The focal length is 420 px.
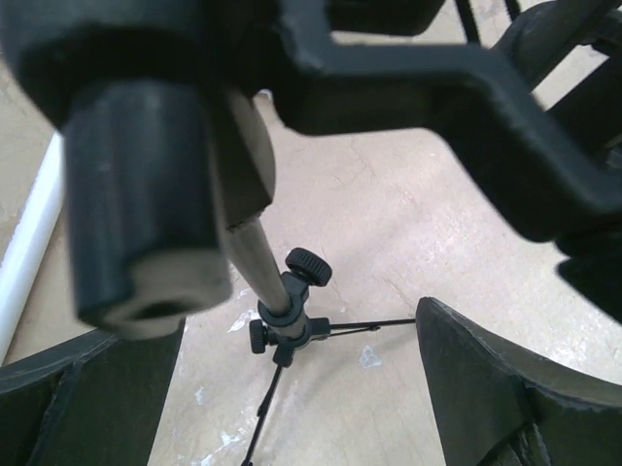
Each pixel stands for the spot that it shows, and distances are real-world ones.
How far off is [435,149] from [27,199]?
1.127ft

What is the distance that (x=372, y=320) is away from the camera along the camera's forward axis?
33.0 cm

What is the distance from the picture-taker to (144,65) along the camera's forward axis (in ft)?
0.171

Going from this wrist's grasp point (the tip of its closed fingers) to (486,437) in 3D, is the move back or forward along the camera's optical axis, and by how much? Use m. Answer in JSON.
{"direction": "back", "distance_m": 0.062}

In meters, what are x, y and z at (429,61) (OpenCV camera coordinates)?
(0.018, -0.026, 0.063)

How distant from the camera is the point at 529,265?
0.333m

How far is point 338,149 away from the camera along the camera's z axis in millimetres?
368

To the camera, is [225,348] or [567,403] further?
[225,348]

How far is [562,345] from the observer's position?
31.6 cm

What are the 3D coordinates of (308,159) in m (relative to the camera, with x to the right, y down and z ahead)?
(-0.002, -0.064, 0.367)

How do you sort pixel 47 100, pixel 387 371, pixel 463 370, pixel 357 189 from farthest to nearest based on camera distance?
pixel 357 189 → pixel 387 371 → pixel 463 370 → pixel 47 100

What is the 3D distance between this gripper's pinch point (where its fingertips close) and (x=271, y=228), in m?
0.210

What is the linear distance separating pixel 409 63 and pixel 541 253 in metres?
0.325

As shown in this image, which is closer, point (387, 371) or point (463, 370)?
point (463, 370)

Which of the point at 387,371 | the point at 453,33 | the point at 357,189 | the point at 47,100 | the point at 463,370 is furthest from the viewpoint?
the point at 453,33

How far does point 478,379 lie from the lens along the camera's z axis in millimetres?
91

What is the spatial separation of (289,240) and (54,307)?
0.201 m

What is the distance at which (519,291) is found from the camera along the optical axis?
328mm

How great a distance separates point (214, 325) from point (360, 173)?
175 millimetres

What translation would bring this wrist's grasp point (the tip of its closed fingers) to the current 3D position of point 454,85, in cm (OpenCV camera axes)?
(2.6, -4.8, -8.4)

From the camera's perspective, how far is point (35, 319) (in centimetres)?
34.6

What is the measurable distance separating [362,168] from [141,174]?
0.322m

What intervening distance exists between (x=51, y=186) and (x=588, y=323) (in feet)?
1.460

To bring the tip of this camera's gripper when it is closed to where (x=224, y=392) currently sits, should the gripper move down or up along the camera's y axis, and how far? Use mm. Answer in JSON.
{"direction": "down", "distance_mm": 98}

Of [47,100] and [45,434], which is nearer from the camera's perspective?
[47,100]

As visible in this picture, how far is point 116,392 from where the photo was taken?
99mm

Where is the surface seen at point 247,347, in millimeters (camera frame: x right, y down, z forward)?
(-50, 90, 331)
